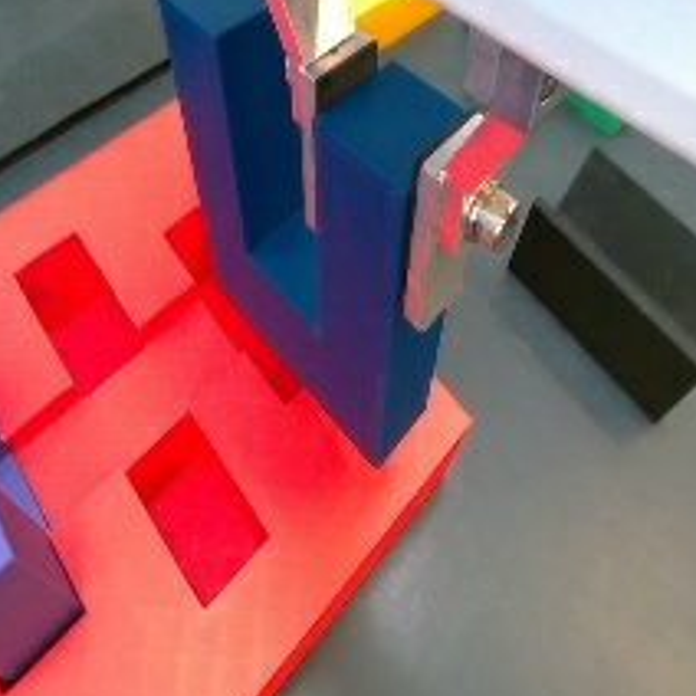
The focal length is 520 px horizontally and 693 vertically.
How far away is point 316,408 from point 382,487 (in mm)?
41

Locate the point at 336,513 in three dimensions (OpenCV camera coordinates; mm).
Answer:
(-5, 54, 222)

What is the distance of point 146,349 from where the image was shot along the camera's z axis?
25.7 cm

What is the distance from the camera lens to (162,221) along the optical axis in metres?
0.277

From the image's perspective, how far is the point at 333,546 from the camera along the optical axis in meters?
0.216

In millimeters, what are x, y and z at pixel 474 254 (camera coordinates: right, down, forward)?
(87, -48, 355)

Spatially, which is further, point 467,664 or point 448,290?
point 467,664

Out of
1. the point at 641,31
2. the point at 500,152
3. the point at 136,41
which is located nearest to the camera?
the point at 641,31

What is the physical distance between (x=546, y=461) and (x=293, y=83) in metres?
0.231

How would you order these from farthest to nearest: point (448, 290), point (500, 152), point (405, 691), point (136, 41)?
point (136, 41) > point (405, 691) > point (448, 290) > point (500, 152)

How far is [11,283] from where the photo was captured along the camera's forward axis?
0.255 metres

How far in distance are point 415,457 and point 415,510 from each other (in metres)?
0.041

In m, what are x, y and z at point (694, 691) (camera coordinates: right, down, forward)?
(0.173, 0.129, 0.254)

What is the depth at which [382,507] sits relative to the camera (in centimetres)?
22.5

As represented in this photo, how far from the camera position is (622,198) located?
0.348 m

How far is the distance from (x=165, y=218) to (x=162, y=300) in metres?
0.041

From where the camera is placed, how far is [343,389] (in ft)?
0.613

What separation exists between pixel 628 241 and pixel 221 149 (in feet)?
0.952

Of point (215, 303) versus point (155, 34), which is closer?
point (215, 303)

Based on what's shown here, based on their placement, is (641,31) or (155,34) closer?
(641,31)

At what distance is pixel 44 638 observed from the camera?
0.192 meters

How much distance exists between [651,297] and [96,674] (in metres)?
0.355

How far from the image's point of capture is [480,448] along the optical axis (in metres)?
0.298
